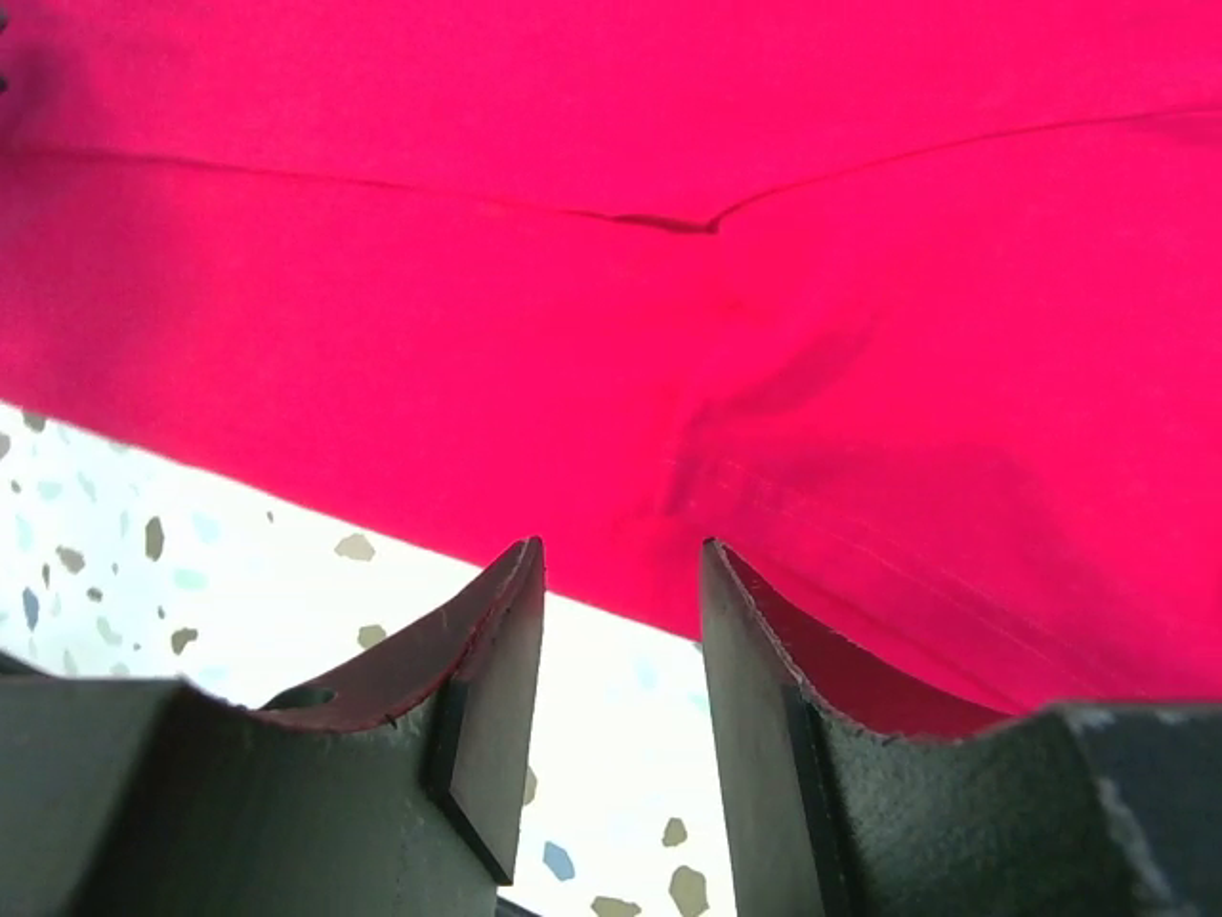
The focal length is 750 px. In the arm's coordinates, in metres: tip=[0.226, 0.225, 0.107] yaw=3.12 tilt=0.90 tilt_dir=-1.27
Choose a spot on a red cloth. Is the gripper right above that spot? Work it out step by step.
Red cloth: pixel (319, 262)
Where the gripper would land: (732, 518)
Offset right in the picture ≈ -0.157 m
Offset up in the picture ≈ 0.092 m
Picture right, in the arm's axes = (cos(yaw), sin(yaw)) = (cos(3.12), sin(3.12)) = (-1.000, 0.022)
Picture up, in the arm's axes = (-sin(yaw), cos(yaw)) = (-0.022, -1.000)
Move = offset right × picture right + offset up × picture up = -0.157 × (-1.000, 0.022) + 0.092 × (-0.022, -1.000) = (0.155, -0.095) m
Target = tip + move = (0.226, 0.225) + (0.155, -0.095) = (0.381, 0.130) m
Distance to move = √(0.155² + (-0.095)²) = 0.182 m
Lined up (within 0.02 m)? 0.182 ≥ 0.02, so no
